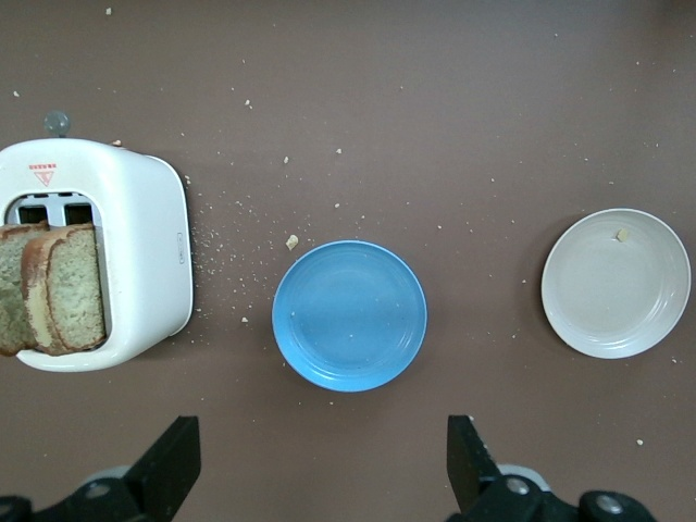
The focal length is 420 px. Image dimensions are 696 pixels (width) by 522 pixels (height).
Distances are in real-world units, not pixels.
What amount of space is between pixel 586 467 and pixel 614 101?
19.68 inches

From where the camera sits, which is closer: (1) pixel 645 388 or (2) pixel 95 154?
(2) pixel 95 154

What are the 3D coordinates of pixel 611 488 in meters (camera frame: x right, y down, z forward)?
(0.370, 0.317, 0.594)

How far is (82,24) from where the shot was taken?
0.52m

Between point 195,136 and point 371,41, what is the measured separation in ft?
0.83

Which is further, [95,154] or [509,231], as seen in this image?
[509,231]

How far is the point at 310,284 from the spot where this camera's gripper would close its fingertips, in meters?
0.39

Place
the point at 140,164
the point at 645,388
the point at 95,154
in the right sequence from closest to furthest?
the point at 95,154 < the point at 140,164 < the point at 645,388

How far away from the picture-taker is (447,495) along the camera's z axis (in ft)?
1.94

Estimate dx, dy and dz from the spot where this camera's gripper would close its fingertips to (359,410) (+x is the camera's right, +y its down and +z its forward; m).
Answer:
(0.021, 0.136, 0.413)

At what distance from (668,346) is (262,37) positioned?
0.68 metres

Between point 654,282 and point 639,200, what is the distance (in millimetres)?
110

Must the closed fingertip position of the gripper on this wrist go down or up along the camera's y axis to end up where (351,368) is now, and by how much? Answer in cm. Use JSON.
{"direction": "down", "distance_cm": 7.5}

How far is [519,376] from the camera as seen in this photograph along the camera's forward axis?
575mm

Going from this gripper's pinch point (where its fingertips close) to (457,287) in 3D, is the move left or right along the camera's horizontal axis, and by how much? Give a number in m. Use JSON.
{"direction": "right", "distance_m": 0.151}

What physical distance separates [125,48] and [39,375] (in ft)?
1.46

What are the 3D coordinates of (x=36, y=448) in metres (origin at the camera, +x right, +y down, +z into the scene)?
(-0.434, 0.252, 0.576)

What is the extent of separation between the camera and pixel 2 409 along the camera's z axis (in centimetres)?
56.9

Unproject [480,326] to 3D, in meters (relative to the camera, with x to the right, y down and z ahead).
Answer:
(0.173, 0.082, 0.568)

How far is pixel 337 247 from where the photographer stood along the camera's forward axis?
21.14 inches

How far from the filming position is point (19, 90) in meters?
0.52

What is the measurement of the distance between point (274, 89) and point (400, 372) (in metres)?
0.40

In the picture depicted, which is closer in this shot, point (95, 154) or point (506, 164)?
point (95, 154)

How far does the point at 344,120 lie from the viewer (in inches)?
21.14

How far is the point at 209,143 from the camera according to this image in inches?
21.12

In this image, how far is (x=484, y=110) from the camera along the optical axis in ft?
1.77

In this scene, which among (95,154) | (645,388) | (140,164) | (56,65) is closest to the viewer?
(95,154)
